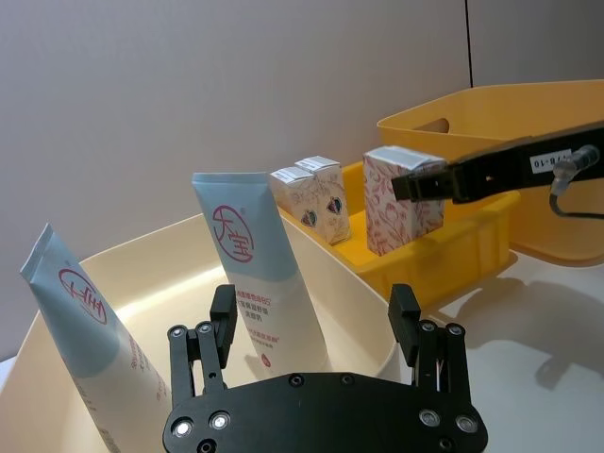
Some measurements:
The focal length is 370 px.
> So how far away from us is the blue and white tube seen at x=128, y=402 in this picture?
Approx. 7.9 in
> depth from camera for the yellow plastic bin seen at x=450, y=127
Approx. 22.4 in
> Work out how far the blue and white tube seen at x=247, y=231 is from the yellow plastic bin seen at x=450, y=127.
Approx. 18.4 in
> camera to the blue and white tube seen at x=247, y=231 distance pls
Approx. 8.4 in
